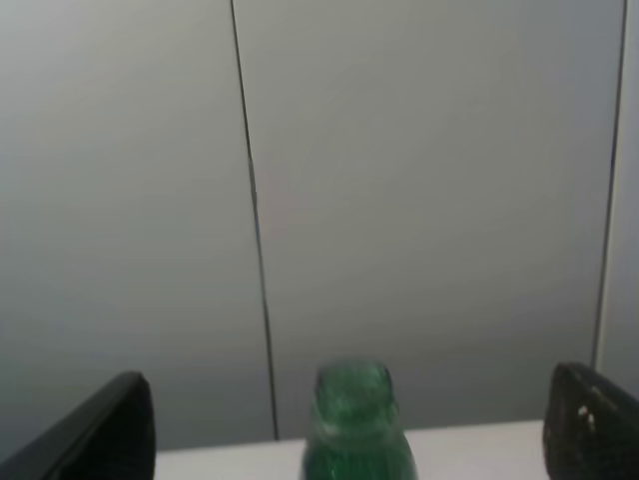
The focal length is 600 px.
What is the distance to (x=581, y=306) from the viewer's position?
72.0 centimetres

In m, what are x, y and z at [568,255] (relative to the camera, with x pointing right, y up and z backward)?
(0.278, -0.014, -0.697)

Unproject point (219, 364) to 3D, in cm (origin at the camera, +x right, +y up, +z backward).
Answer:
(-12.7, -14.5, -73.1)

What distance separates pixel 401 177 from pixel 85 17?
1.154 feet

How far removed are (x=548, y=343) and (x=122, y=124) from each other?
54.7cm

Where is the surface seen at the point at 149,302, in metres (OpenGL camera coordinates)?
(-0.202, -0.068, -0.699)

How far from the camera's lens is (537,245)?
2.269ft

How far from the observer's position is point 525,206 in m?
0.674

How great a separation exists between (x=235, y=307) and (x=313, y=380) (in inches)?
5.32

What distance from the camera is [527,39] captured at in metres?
0.607

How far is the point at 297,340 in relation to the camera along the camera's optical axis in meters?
0.725

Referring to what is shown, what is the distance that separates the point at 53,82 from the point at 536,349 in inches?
24.19

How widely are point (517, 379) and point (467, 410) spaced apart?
2.89 inches

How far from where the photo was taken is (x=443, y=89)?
62.1 centimetres

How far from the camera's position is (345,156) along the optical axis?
0.643 meters

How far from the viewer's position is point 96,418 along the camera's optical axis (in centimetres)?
9.2

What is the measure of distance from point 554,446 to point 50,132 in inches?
24.58

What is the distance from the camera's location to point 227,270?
0.688m
